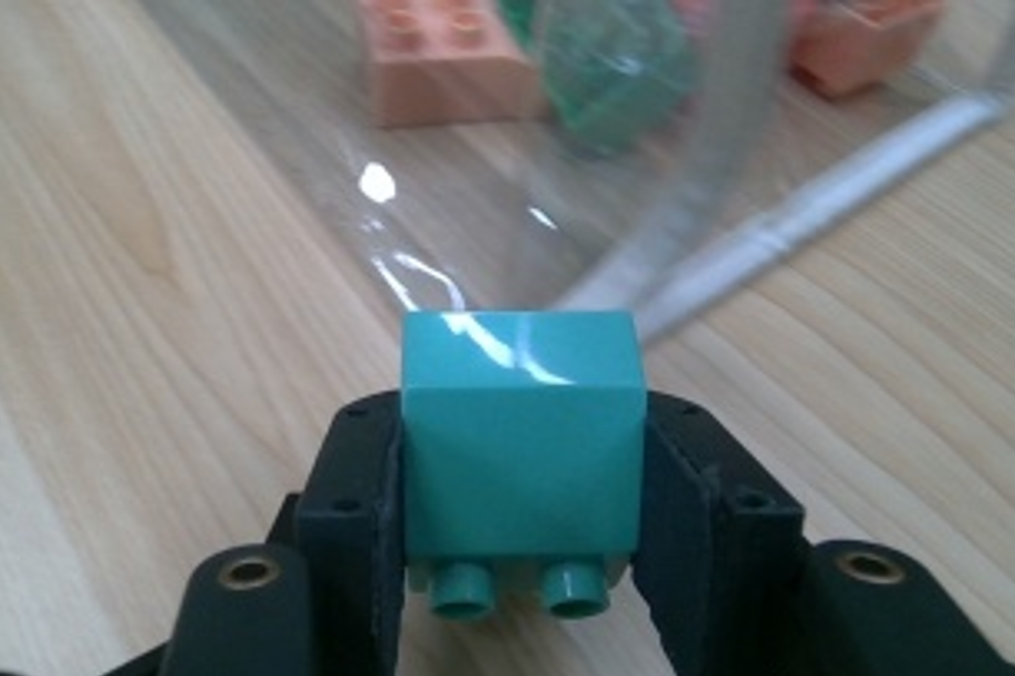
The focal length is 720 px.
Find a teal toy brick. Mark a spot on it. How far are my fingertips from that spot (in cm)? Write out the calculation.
Where the fingertips would meet: pixel (514, 440), depth ≈ 11.2 cm
Teal toy brick: pixel (522, 445), depth ≈ 8.6 cm
Ahead = object depth − fingertip depth = 8.6 − 11.2 = -2.6 cm
Right of the fingertips ≈ -0.1 cm
Down from the fingertips ≈ -0.1 cm
Straight-line distance = √(ahead² + right² + down²) = √((-2.6)² + (-0.1)² + (-0.1)²) = 2.6 cm
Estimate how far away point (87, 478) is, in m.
0.130
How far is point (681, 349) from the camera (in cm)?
15.8
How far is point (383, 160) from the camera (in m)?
0.182
